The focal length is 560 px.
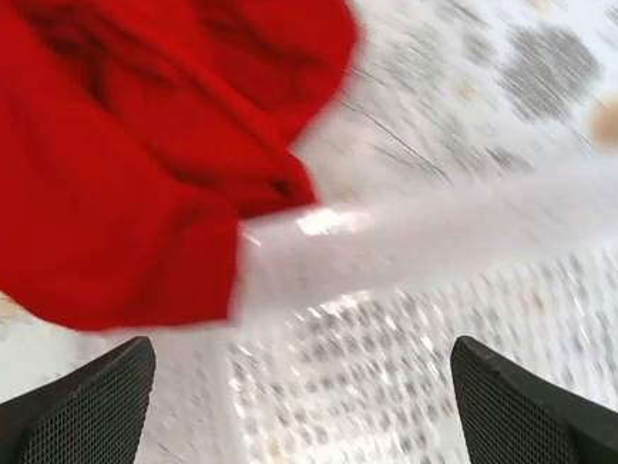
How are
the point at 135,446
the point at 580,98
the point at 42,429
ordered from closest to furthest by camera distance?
the point at 42,429, the point at 135,446, the point at 580,98

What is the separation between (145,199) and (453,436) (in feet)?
0.75

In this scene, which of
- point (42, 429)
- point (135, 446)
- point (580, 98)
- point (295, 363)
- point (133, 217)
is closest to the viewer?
point (42, 429)

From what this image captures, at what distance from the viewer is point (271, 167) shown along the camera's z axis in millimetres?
244

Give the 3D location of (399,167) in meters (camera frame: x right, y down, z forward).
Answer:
(0.054, -0.038, 0.338)

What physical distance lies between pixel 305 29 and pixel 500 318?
19.8 centimetres

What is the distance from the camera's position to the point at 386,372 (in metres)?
0.33

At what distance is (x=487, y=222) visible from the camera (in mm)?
339

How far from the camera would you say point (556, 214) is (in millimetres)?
342

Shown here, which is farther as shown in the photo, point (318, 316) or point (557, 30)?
point (557, 30)

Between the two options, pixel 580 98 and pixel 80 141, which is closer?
pixel 80 141

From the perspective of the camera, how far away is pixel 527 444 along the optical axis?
0.322ft

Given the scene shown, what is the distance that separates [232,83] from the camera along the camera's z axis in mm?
310

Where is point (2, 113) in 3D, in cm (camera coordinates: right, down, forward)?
(-12.1, -4.7, 22.2)

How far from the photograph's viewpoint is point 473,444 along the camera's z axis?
13.1cm

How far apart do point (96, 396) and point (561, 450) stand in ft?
0.28

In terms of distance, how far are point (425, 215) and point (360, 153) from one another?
0.05m

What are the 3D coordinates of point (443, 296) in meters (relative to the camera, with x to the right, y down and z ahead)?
(0.080, 0.039, 0.333)

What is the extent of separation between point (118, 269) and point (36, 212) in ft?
0.14

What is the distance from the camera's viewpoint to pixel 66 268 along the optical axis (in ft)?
0.71

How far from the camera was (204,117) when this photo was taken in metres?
0.22

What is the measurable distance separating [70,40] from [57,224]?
0.259ft
